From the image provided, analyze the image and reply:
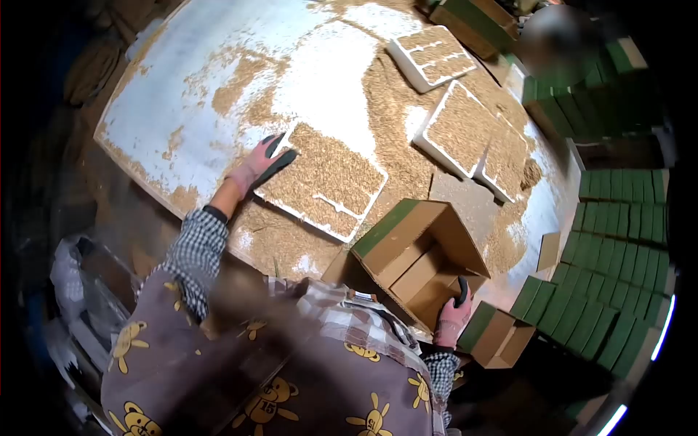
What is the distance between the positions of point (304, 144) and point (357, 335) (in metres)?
0.362

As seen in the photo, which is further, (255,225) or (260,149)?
(255,225)

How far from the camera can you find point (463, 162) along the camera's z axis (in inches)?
20.20

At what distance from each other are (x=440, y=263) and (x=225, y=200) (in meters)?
0.547

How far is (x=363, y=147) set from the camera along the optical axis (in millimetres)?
544

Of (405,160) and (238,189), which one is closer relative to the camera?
(238,189)

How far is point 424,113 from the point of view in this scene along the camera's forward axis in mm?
558

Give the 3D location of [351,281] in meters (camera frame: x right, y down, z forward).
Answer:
(0.019, 0.159, 0.549)

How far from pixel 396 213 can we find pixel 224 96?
541 millimetres

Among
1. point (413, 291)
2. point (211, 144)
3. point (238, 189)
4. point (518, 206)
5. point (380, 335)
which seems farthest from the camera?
point (518, 206)

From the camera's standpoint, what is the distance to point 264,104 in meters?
0.488

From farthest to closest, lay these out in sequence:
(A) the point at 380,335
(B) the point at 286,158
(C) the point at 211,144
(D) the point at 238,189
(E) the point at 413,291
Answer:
(E) the point at 413,291 → (C) the point at 211,144 → (B) the point at 286,158 → (D) the point at 238,189 → (A) the point at 380,335

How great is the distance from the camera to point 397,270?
56.5 cm

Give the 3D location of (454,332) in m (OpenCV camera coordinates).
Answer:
(0.230, 0.239, 0.379)

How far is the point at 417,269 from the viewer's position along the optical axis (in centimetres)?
56.6

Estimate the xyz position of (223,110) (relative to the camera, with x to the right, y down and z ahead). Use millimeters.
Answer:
(-317, -282, 473)

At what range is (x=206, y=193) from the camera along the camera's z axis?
49.4 centimetres

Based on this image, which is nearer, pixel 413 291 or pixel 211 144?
pixel 211 144

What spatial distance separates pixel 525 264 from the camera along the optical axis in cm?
68.2

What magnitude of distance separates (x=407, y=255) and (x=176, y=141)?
0.710 m

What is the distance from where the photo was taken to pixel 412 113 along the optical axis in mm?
550

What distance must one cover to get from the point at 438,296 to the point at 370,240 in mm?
251

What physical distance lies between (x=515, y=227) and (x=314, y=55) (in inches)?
34.85
